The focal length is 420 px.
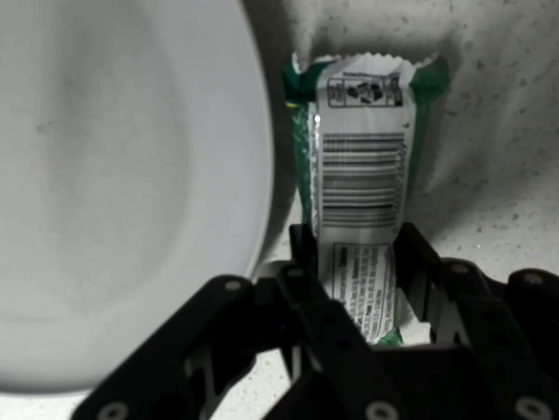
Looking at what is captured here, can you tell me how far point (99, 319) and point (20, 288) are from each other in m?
0.039

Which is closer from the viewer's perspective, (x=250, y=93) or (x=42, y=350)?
(x=250, y=93)

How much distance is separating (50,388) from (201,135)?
163 millimetres

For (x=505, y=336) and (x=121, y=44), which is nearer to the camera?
(x=505, y=336)

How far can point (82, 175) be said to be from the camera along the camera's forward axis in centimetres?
16.8

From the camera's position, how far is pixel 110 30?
0.454 feet

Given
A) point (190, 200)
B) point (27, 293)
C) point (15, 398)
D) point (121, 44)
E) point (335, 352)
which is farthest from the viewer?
point (15, 398)

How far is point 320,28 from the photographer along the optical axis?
13.9cm

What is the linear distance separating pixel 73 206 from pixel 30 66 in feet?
0.183

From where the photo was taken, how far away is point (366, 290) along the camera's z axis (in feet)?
0.508

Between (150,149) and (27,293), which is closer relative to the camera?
(150,149)

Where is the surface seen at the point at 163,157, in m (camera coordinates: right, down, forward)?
(-0.043, -0.020, 0.159)

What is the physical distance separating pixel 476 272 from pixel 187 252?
0.108 metres

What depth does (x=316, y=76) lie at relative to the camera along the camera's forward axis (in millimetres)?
131

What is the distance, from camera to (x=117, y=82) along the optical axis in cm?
14.8

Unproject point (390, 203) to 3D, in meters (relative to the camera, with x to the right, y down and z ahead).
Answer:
(0.037, -0.002, 0.141)

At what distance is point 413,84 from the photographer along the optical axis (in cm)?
12.9

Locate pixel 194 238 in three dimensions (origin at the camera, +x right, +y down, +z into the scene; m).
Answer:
(-0.034, 0.012, 0.172)

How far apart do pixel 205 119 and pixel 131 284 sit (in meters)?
0.087

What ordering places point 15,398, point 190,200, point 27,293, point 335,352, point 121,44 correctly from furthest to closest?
point 15,398 → point 27,293 → point 190,200 → point 121,44 → point 335,352

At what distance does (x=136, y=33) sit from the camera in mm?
137

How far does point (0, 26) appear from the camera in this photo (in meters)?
0.143
